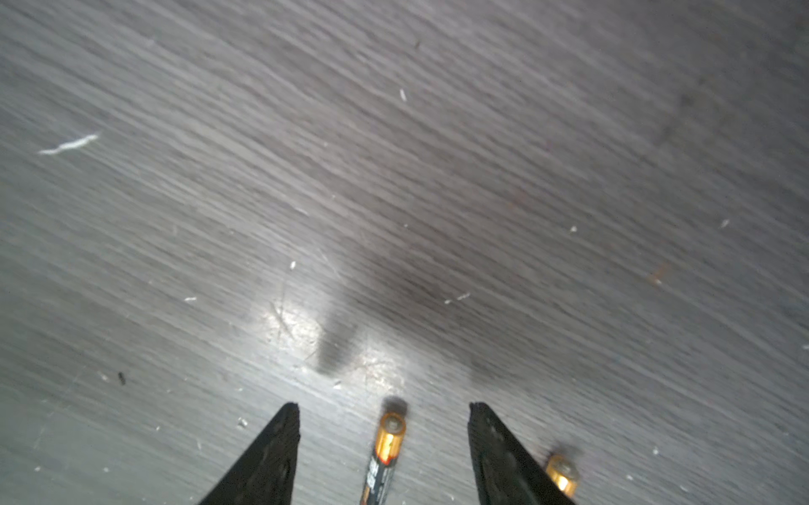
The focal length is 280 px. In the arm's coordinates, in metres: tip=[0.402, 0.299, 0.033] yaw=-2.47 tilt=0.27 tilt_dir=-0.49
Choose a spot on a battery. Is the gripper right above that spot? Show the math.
Battery: at (392, 423)
Spot straight below the gripper: (387, 384)
Offset right in the image ≈ 0.002 m
Offset up in the image ≈ -0.013 m
Image right, in the arm's axes = (cos(yaw), sin(yaw)) = (cos(-2.47), sin(-2.47)) = (-0.783, -0.622)
Image up, in the arm's axes = (-sin(yaw), cos(yaw)) = (0.622, -0.783)
Move = offset right * image right + offset up * image up = 0.002 * (-0.783, -0.622) + (-0.013) * (0.622, -0.783) = (-0.010, 0.009) m
Target = tip + move = (0.402, 0.299) + (-0.010, 0.009) = (0.392, 0.308) m
Length of the move = sqrt((-0.010)^2 + 0.009^2) = 0.013 m
Lined up (within 0.02 m)? 0.013 < 0.02, so yes
